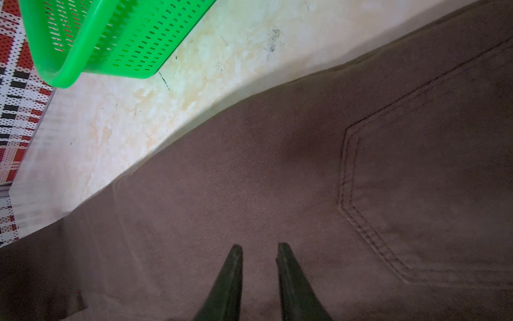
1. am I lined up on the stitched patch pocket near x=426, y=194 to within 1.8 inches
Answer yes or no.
no
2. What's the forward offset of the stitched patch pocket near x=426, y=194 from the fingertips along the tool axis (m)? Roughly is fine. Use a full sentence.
Depth-wise, along the approach, the stitched patch pocket near x=426, y=194 lies in front of the fingers by 0.03 metres.
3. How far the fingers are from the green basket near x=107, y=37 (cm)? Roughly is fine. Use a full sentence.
Right now, the green basket near x=107, y=37 is 22 centimetres from the gripper tips.
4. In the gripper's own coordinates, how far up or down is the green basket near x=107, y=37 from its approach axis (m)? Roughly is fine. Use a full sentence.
The up/down offset of the green basket near x=107, y=37 from the tool axis, in the gripper frame, is 0.11 metres up.
